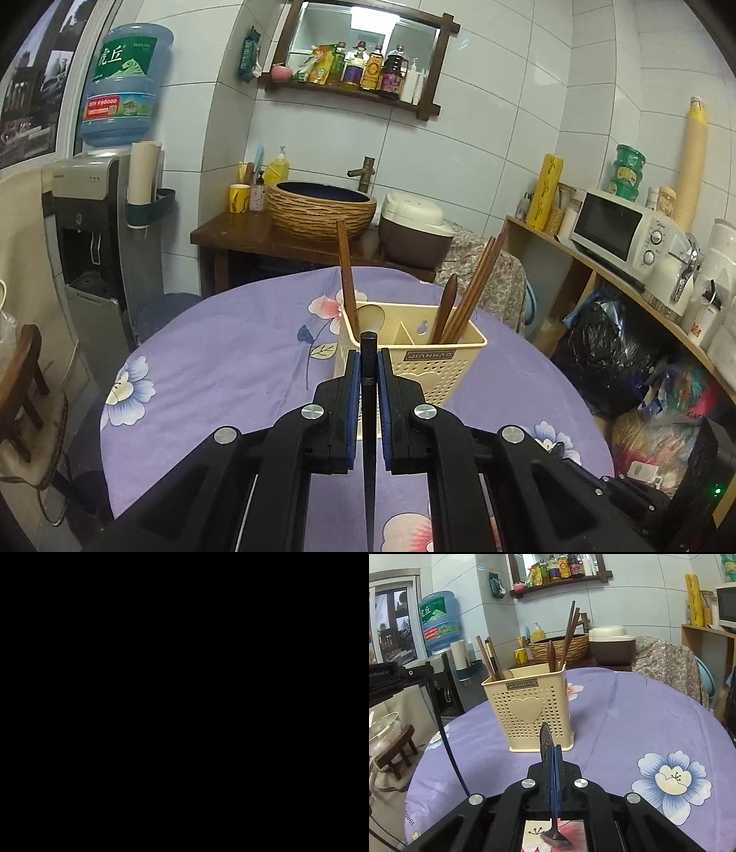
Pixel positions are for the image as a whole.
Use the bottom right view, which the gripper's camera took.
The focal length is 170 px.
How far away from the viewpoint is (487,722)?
468 mm

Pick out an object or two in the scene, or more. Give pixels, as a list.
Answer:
- thin black cable (449, 750)

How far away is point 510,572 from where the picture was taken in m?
1.050

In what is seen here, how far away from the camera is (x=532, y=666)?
0.315 m

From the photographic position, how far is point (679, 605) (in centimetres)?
81.1

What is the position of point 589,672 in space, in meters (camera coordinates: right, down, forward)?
(0.147, -0.125, 0.667)

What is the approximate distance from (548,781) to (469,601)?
1.186m

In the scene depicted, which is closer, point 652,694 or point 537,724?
point 537,724

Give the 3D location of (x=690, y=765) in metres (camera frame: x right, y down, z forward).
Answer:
(0.234, 0.104, 0.200)

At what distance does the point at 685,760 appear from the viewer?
212 mm

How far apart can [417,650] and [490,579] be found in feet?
2.419

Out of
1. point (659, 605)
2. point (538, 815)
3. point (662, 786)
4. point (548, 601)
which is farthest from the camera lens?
point (548, 601)

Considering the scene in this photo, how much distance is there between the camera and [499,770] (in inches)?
11.58

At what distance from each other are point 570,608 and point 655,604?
63.8cm

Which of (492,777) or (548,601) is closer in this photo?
(492,777)

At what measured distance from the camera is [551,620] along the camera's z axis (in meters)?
1.184

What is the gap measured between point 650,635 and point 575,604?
592mm

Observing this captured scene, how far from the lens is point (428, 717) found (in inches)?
38.90
